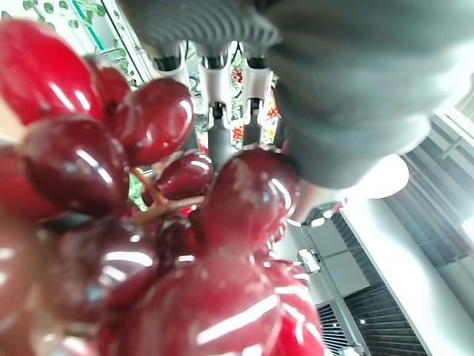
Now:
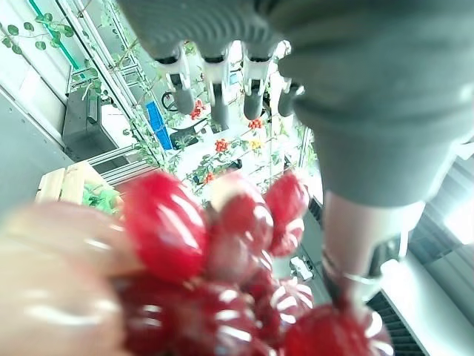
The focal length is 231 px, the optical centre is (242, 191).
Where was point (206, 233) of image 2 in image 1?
moved
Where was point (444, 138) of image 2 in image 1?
moved
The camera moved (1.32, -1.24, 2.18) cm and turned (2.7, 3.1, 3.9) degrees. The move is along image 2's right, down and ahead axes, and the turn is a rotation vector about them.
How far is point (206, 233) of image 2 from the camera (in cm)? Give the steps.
Match in image 1: it moved, so can't triangulate
Depth by eye ~ 8.5 cm
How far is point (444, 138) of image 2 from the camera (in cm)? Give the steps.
Match in image 1: it moved, so can't triangulate
Depth by eye ~ 7.6 cm
